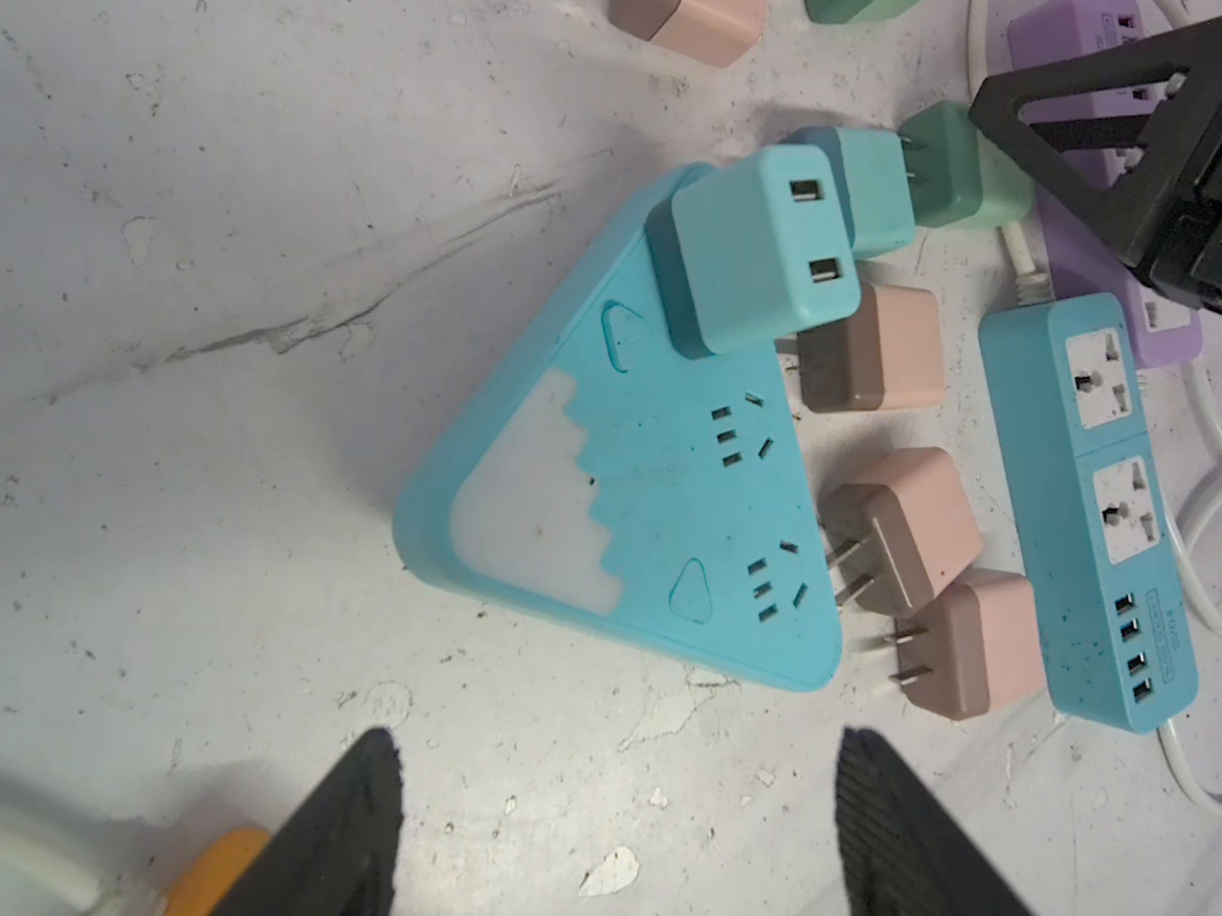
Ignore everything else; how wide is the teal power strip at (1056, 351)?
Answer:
Around 0.057 metres.
